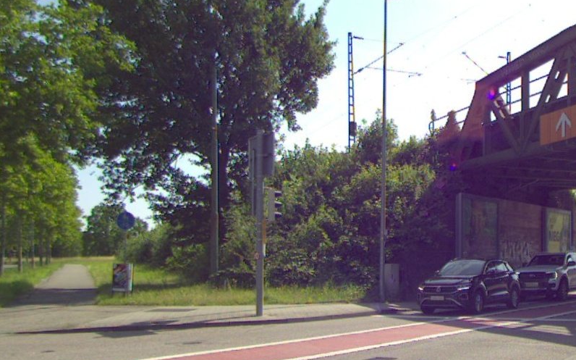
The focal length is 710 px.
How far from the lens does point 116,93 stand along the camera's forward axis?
3332 centimetres

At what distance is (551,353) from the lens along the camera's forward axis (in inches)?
373

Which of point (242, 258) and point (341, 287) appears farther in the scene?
point (242, 258)

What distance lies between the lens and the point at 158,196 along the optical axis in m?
37.5

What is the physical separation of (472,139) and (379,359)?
23.0m

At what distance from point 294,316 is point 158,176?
1611cm

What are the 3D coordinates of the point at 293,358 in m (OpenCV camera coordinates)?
(0.09, 2.42, 10.05)

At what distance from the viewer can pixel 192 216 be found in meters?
34.7

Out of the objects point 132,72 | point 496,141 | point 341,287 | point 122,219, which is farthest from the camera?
point 132,72

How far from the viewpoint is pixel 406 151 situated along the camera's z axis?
3103 centimetres

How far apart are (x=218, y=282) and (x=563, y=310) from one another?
43.6 feet

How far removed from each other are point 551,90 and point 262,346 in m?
17.2

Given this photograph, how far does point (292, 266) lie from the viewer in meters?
25.6

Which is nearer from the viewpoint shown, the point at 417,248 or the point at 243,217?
the point at 417,248

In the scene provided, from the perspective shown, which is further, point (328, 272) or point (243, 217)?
point (243, 217)

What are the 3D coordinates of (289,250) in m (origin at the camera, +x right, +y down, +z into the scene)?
(0.08, 2.50, 26.42)

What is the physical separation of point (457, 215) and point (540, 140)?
17.1ft

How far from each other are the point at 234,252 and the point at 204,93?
6.99 m

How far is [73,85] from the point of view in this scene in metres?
24.6

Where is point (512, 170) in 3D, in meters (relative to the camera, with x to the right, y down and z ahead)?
(10.52, -0.50, 32.40)

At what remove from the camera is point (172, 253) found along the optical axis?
46.3 metres

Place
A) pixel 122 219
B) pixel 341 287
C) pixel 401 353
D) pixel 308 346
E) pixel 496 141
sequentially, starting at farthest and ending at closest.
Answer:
1. pixel 496 141
2. pixel 122 219
3. pixel 341 287
4. pixel 308 346
5. pixel 401 353

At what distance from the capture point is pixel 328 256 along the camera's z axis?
85.1ft
